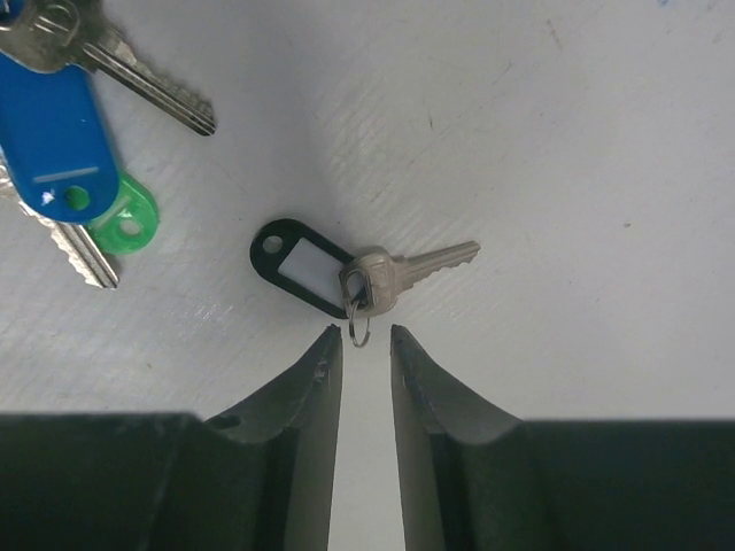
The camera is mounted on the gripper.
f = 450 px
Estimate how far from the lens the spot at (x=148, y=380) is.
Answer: 15.5 cm
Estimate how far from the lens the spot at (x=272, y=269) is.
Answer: 14.2 cm
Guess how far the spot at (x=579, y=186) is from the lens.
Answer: 16.2 cm
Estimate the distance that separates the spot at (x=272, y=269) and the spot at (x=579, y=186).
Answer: 11.3 cm
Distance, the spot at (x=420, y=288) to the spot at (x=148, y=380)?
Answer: 10.1 cm
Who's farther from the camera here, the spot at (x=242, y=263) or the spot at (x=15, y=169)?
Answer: the spot at (x=242, y=263)
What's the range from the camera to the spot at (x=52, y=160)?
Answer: 10.5 cm
